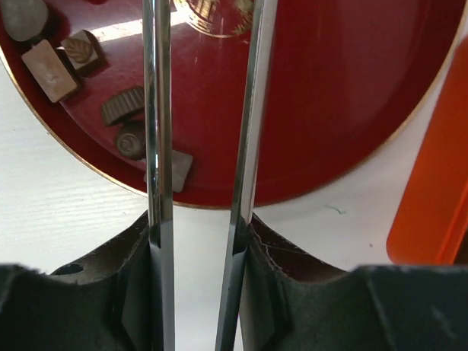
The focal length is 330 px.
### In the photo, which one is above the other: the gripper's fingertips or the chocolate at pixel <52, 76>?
The chocolate at pixel <52, 76>.

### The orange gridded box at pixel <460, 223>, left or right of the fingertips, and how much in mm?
153 mm right.

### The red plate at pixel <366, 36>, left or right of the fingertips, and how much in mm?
115 mm right.

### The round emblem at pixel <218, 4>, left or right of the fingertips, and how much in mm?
13 mm right.

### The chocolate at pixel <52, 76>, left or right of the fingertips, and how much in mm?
97 mm left.

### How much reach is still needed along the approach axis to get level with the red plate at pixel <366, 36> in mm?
About 132 mm.

